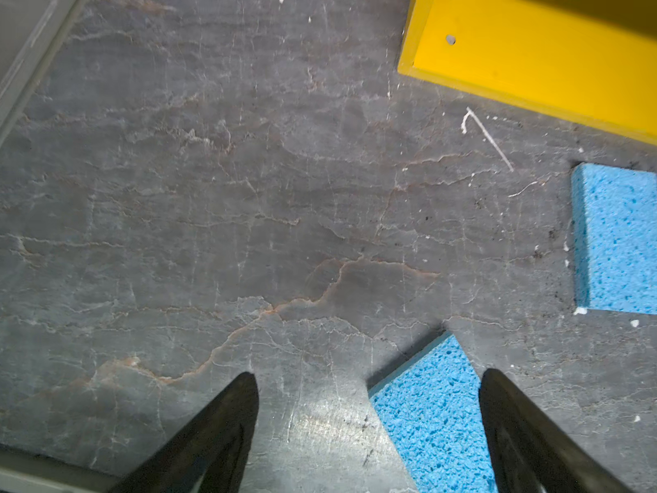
If the white scrap at 470,114 and the blue sponge at 621,249 were swept leftward together in the camera's view, which of the white scrap at 470,114 or the blue sponge at 621,249 would be at the back, liable to be bumped from behind?
the blue sponge
Of the white scrap at 470,114 or the blue sponge at 621,249, which would a left-moving sweep hit last?
the white scrap
